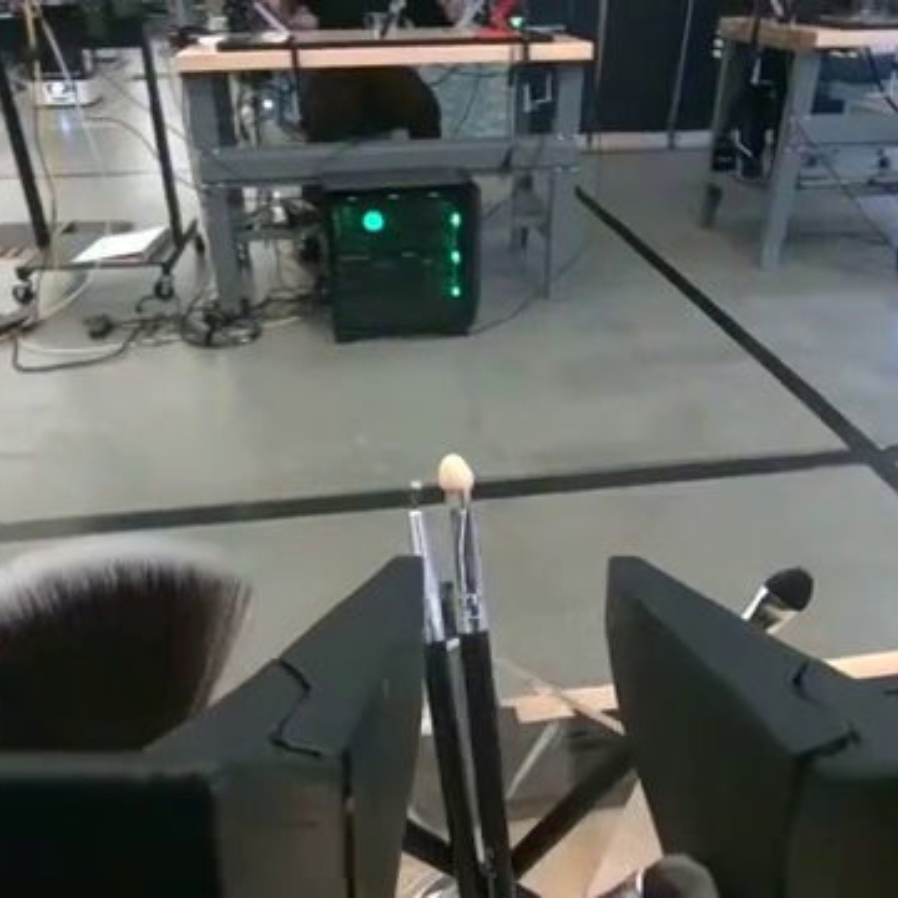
What planar nudge makes the fingers point straight at the fluffy brush @ x=61, y=659 (cm)? Tell me briefly.
Correction is 6.7 cm to the left and 1.4 cm down.
